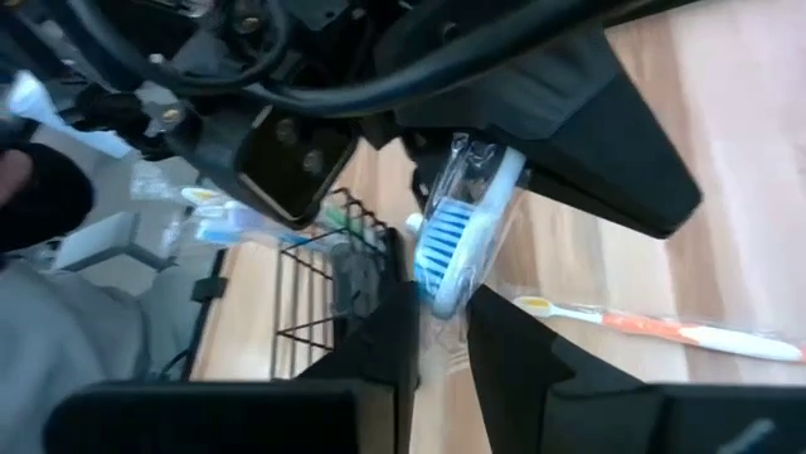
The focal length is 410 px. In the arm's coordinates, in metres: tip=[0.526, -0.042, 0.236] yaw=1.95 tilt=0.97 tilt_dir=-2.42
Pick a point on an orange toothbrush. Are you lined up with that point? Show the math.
Orange toothbrush: pixel (656, 331)
Spot straight below the gripper: (443, 298)
Gap right in the image ≈ 0.071 m
Gap up in the image ≈ 0.043 m (measured parallel to the ground, though from here the point appears below the landing spot)
Image right, in the arm's axes = (cos(yaw), sin(yaw)) = (cos(1.95), sin(1.95)) = (-0.370, 0.929)
Image up, in the arm's axes = (-sin(yaw), cos(yaw)) = (-0.929, -0.370)
Move = gap right × image right + gap up × image up = 0.071 × (-0.370, 0.929) + 0.043 × (-0.929, -0.370) = (-0.066, 0.050) m
New position = tip + move = (0.526, -0.042) + (-0.066, 0.050) = (0.460, 0.008) m
Length of the move = √((-0.066)² + 0.050²) = 0.083 m
Lined up (within 0.02 m)? 0.083 ≥ 0.02, so no
